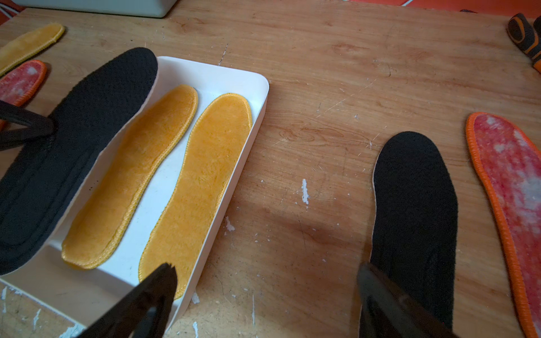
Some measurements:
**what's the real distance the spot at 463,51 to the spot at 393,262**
356 mm

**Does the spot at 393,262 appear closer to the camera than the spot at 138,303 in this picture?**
no

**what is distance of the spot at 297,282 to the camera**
175 mm

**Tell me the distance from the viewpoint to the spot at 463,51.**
309 mm

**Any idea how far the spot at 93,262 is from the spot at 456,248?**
351 mm

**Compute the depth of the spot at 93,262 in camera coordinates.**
183 mm

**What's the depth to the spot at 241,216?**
205 mm

